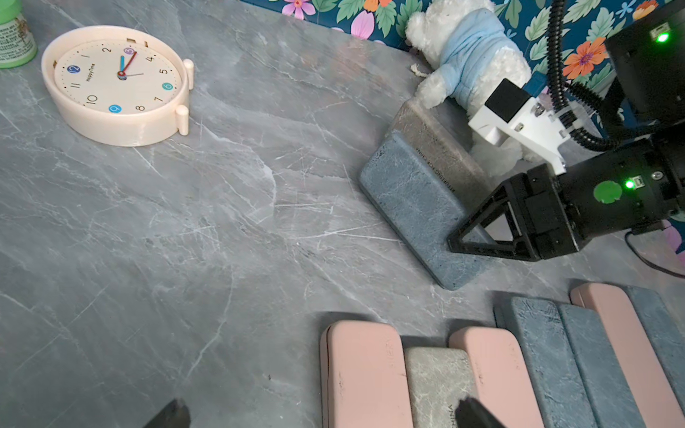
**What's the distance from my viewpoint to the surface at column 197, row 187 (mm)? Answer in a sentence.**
From the lens, the surface at column 197, row 187 is about 319 millimetres away.

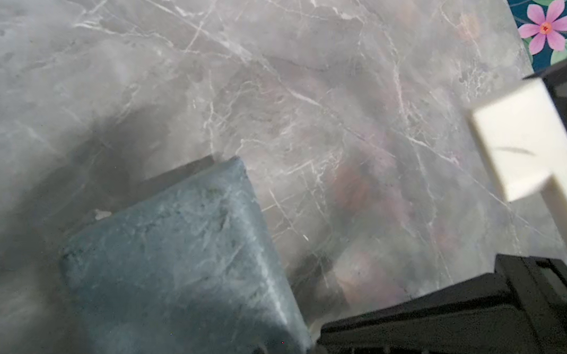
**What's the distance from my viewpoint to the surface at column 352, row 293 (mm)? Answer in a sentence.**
From the lens, the surface at column 352, row 293 is about 201 millimetres away.

